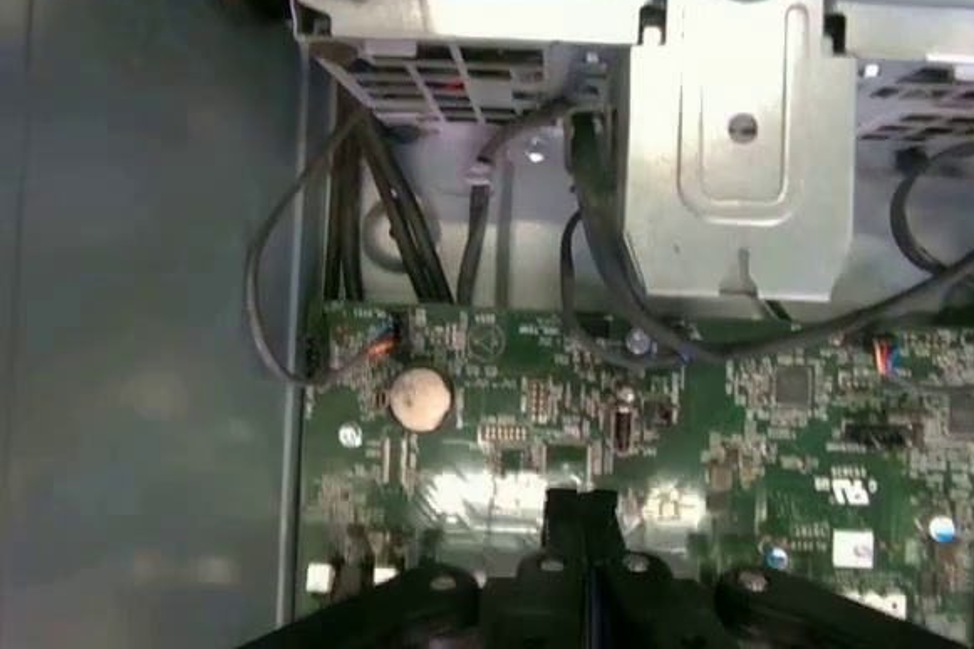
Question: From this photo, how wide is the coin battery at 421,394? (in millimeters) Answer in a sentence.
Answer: A grasp on the coin battery at 421,394 requires a jaw opening of about 21 mm.

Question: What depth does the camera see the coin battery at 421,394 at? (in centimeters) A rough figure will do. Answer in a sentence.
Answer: The z-distance from the camera to the coin battery at 421,394 is 21 cm.

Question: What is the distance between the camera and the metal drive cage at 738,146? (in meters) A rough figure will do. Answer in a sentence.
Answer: The distance from the camera to the metal drive cage at 738,146 is 0.14 m.

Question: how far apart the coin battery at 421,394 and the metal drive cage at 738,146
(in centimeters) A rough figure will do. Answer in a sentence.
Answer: As the crow flies, the coin battery at 421,394 to the metal drive cage at 738,146 is 13 cm.

